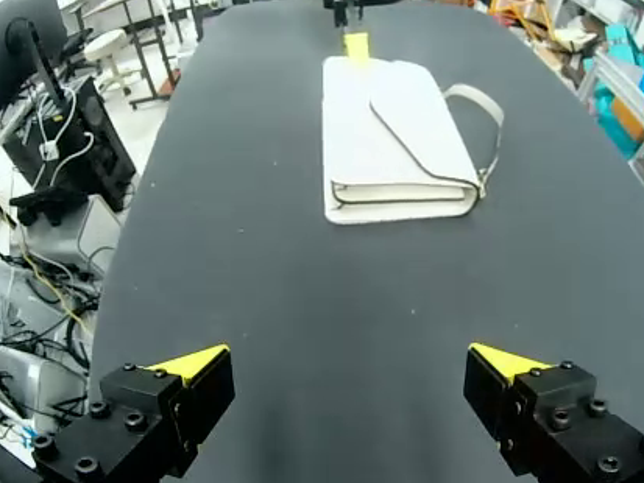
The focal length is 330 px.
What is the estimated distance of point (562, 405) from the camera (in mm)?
59

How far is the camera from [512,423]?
70mm

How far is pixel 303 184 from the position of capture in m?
0.320

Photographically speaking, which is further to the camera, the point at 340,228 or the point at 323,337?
the point at 340,228

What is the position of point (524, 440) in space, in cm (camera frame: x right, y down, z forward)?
(5.0, 5.2, 6.1)

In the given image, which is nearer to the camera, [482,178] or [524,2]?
[482,178]

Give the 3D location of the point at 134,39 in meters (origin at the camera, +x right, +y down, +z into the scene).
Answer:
(-1.067, -1.091, 1.360)

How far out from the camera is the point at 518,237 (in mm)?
279

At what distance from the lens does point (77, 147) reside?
967 millimetres

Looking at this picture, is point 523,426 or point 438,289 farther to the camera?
point 438,289

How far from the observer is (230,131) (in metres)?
0.370

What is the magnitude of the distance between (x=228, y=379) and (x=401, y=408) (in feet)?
0.493

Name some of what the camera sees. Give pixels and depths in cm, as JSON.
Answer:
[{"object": "handbag", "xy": [393, 139], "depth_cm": 27.2}]

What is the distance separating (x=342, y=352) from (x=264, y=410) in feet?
0.235

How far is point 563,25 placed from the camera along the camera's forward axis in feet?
7.358

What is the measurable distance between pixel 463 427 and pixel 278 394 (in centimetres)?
13.6

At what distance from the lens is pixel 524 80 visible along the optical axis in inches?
17.63

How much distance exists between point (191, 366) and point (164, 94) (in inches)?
81.75
